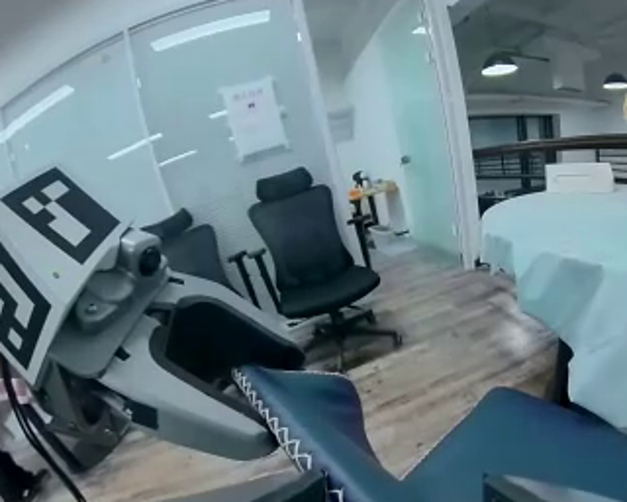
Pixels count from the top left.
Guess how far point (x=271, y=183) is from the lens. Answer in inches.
Maybe 75.0 in.

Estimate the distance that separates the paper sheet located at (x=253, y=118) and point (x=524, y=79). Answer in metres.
Looks like 4.406 m.

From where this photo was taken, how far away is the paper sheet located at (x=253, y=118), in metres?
1.961 m.

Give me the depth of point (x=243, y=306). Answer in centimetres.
Maybe 22.8 cm.

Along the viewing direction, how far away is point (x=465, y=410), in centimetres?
The camera is 93.5 cm from point (x=465, y=410).

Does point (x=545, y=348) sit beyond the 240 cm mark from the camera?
no

